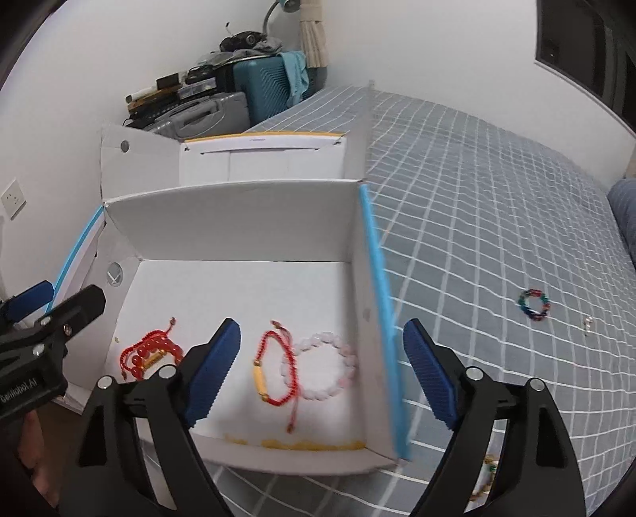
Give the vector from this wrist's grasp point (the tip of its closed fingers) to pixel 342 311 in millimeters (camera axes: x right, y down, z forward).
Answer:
(19, 22, 137)

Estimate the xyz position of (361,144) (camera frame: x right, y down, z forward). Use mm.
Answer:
(41, -127, 249)

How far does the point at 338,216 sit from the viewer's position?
256 mm

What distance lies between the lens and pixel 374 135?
0.665 metres

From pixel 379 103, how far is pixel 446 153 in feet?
1.367

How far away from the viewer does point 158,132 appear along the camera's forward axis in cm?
48.2

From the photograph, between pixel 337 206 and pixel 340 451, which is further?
pixel 337 206

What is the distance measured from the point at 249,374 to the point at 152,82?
0.961m

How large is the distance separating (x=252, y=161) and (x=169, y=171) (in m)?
0.170

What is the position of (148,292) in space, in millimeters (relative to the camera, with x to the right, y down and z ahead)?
(-245, 46, 273)

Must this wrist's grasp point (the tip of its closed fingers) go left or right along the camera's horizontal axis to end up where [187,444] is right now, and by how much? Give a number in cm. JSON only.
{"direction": "left", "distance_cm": 3.5}

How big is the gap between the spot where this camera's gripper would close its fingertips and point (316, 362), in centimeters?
11.9

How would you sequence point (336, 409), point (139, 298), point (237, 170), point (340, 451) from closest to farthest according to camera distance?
point (340, 451)
point (336, 409)
point (139, 298)
point (237, 170)

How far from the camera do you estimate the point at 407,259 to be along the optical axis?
316mm

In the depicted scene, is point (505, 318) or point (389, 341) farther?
point (505, 318)

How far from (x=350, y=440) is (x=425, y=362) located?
0.153 m

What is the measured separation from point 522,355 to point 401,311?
0.578 ft

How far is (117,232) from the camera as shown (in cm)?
25.0

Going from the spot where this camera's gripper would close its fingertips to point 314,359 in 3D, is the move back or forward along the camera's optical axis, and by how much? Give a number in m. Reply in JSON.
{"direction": "forward", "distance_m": 0.100}

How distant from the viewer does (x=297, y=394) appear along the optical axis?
0.676ft

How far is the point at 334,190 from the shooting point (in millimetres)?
231

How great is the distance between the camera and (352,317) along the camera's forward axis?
261mm

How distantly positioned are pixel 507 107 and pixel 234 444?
1.293 metres

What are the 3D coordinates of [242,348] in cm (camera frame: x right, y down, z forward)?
(-8.7, 9.5, 23.6)

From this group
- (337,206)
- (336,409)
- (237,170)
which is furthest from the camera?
(237,170)

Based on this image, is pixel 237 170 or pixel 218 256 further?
pixel 237 170

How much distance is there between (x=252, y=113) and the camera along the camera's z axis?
2.525 ft
